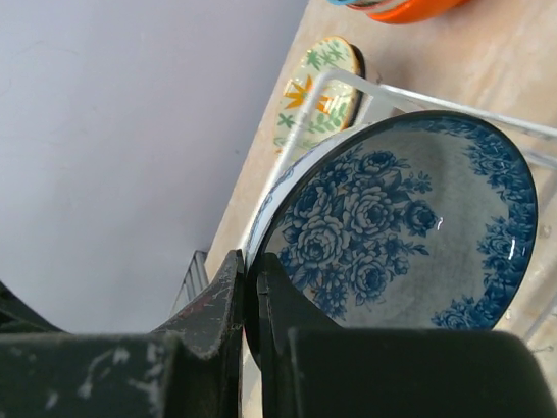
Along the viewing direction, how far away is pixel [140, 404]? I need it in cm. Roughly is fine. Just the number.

3

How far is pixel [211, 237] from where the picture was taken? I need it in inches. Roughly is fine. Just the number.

31

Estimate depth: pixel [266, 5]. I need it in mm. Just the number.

619

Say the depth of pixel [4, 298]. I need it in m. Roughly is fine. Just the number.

0.26

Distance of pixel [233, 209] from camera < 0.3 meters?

no

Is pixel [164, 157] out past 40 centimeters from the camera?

yes

